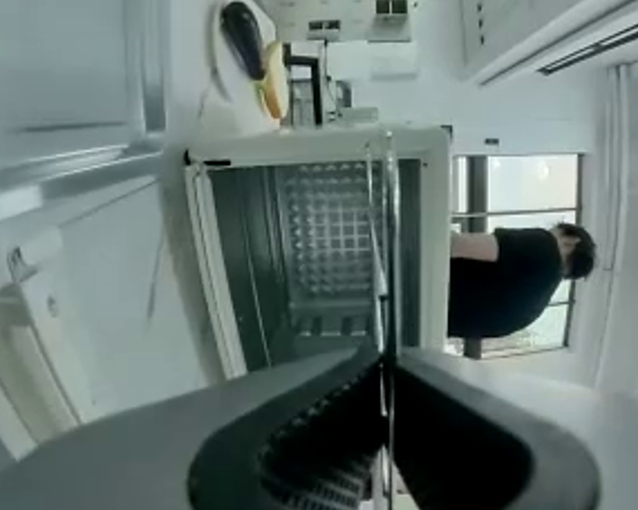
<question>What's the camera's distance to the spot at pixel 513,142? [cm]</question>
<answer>About 400.5 centimetres</answer>
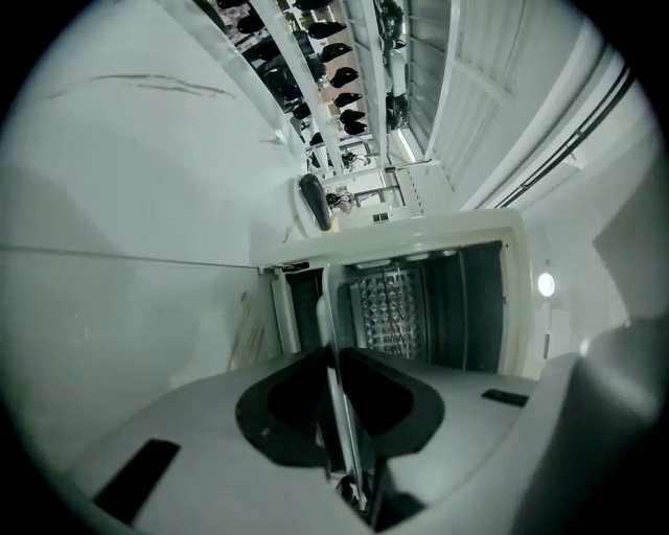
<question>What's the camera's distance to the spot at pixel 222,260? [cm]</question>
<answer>About 11.8 centimetres</answer>
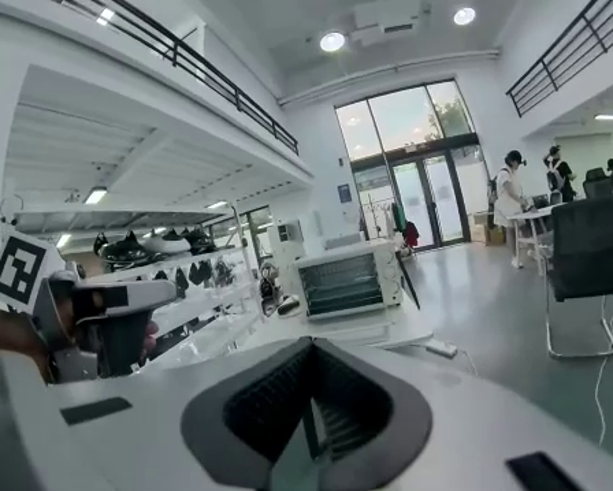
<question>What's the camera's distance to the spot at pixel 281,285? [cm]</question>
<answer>About 533.5 centimetres</answer>
